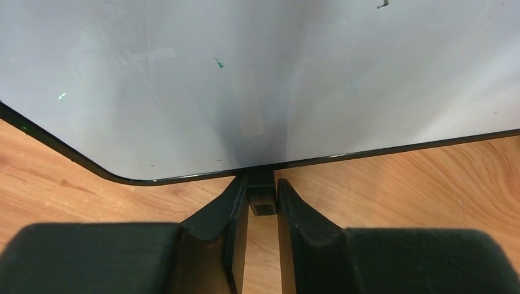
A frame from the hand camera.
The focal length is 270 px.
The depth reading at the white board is 8 centimeters.
